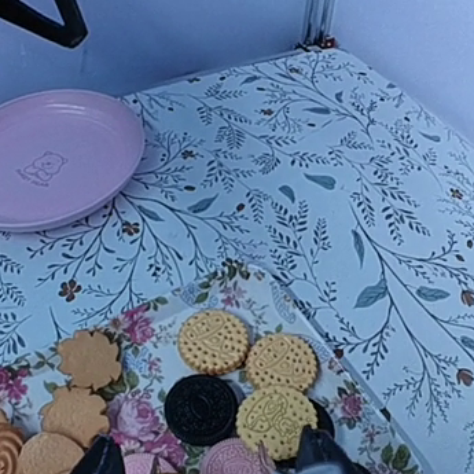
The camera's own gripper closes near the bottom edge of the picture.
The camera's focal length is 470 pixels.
whats the distance to the floral tray at (241, 289) from the gripper fingers -> 25.5 centimetres
Lateral offset direction of the brown cookie at (76, 412) relative to the TCP: left or right? -> Left
If the gripper were to line up with the pink plate at (48, 155), would it shift left or right? -> Left
Determine how far the end effector tips are from the tan round cookie at (213, 337). -> 21.5 centimetres
